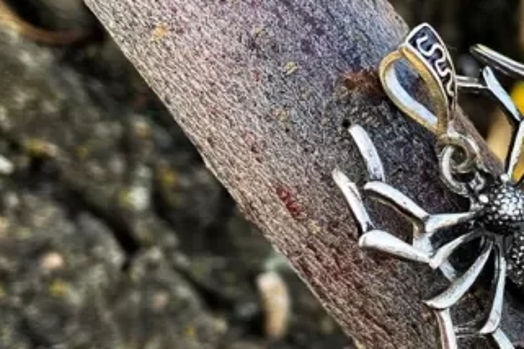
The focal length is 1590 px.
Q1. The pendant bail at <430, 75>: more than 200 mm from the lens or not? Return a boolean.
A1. False

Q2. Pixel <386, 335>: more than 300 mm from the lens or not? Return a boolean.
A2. False

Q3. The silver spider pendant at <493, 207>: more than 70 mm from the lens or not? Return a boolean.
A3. True

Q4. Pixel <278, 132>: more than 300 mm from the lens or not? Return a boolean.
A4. False

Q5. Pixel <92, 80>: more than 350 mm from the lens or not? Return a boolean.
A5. False

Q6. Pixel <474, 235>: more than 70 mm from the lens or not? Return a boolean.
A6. True

